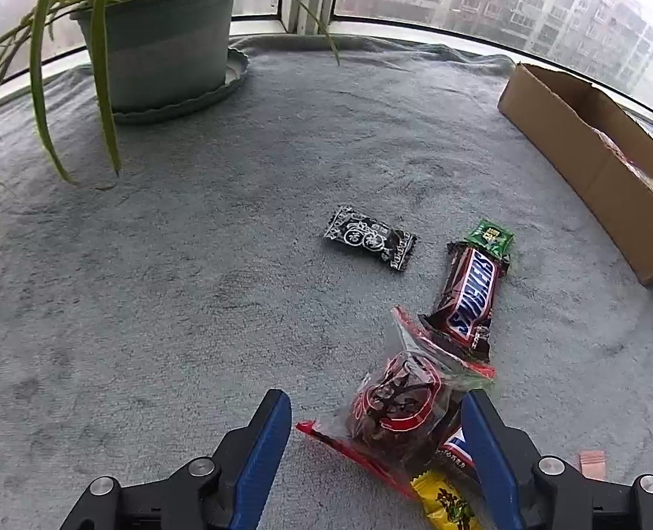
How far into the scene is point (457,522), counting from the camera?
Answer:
11.2 centimetres
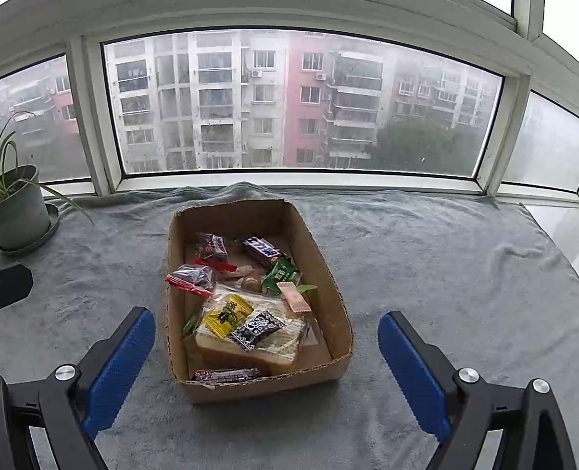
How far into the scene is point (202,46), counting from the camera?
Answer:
41.8 centimetres
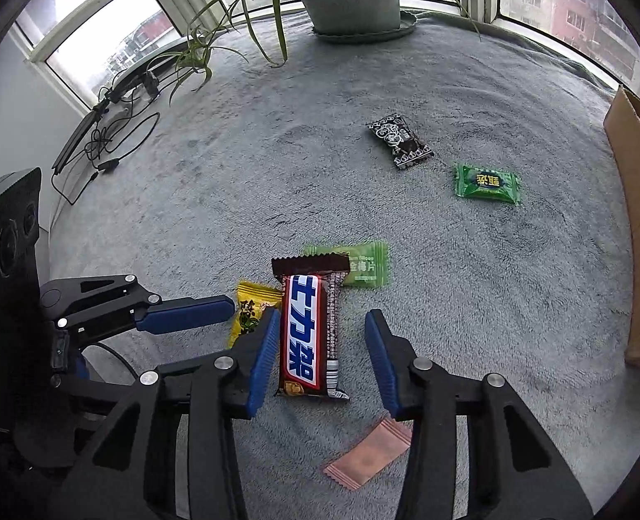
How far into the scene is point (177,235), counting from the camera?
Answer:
19.2 centimetres
